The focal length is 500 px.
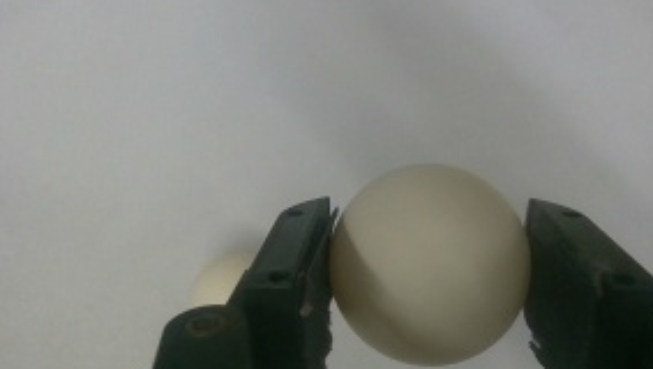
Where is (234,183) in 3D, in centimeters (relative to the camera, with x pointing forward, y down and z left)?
(24.5, 0.0, 4.3)

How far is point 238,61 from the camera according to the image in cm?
25.3

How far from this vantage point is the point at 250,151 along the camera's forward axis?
24.7 cm

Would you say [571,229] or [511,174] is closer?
[571,229]

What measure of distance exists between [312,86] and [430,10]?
7.1 cm

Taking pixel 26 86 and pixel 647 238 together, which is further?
pixel 26 86

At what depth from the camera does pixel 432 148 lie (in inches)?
9.57

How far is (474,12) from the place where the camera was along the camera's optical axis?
0.824 feet

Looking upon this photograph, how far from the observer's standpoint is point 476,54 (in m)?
0.248

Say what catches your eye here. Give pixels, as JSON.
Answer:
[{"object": "cream ball", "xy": [432, 273]}]

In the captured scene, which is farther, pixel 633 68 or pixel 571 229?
pixel 633 68

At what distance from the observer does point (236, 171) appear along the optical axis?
24.6 centimetres

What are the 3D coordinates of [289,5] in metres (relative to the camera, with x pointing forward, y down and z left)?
(0.255, -0.088, 0.017)

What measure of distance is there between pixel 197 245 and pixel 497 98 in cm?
16.2

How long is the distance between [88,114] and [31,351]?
11.3 cm

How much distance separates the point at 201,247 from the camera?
0.242 m

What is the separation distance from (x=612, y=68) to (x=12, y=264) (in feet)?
1.000

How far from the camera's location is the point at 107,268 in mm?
242
